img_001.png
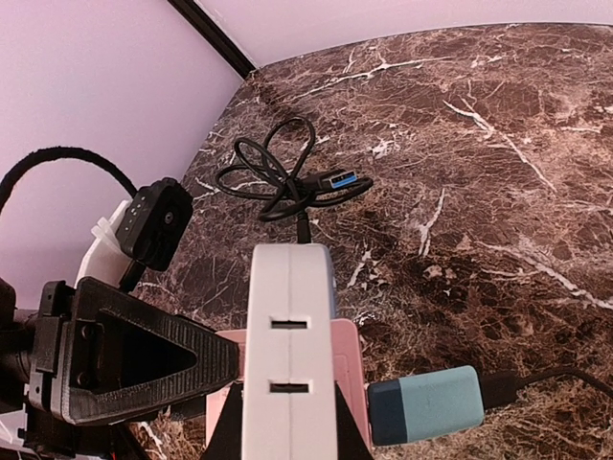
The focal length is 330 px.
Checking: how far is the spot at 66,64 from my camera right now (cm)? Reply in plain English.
I'd say 42.9 centimetres.
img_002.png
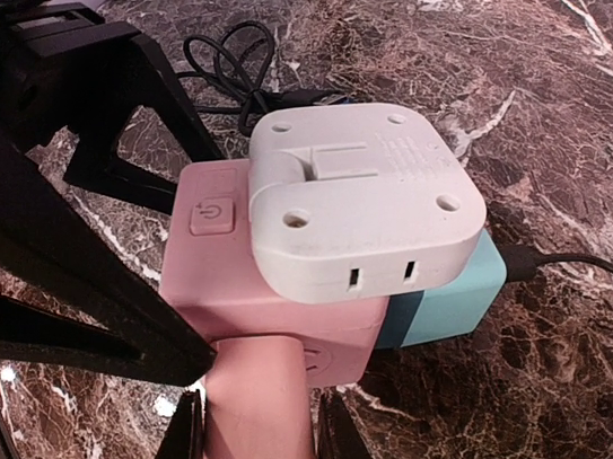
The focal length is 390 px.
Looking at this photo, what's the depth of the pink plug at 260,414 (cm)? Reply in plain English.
Approximately 8.0 centimetres.
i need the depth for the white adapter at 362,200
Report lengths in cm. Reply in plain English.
It's 8.6 centimetres away.
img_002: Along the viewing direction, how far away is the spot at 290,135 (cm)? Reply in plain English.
The spot at 290,135 sits about 10.8 centimetres away.
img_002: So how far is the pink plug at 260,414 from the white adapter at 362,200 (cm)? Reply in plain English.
It's about 5.3 centimetres.
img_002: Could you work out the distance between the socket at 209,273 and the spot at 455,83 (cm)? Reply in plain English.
Just about 18.3 centimetres.
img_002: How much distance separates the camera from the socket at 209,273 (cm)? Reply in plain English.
Depth: 9.1 centimetres.
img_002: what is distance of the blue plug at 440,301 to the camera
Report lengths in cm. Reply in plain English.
It's about 10.4 centimetres away.
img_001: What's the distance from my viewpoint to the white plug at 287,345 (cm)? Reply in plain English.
6.8 centimetres.
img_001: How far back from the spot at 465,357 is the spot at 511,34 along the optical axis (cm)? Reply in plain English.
Approximately 10.6 centimetres.
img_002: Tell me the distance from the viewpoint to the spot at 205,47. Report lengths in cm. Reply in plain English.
27.9 centimetres, roughly.
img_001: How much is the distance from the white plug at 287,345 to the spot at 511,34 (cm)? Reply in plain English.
Roughly 47.0 centimetres in a straight line.
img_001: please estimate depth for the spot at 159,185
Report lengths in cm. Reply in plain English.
I'd say 18.2 centimetres.
